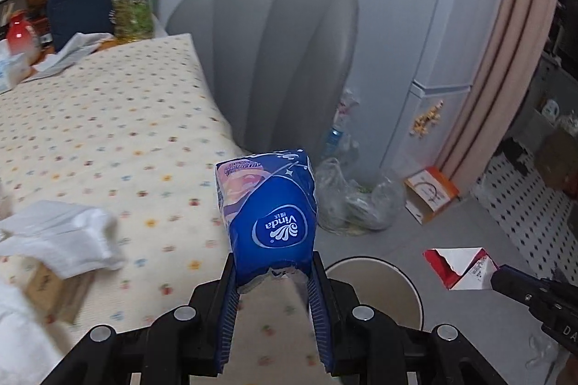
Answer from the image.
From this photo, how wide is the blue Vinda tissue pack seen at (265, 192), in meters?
About 0.039 meters, judging by the image.
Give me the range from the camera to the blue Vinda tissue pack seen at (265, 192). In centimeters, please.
I'd estimate 11.5 centimeters.
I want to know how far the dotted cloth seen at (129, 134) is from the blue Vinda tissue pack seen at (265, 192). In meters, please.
approx 0.219 meters
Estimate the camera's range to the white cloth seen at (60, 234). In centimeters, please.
Roughly 13.6 centimeters.
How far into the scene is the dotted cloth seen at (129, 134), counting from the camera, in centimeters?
Around 26.7 centimeters.
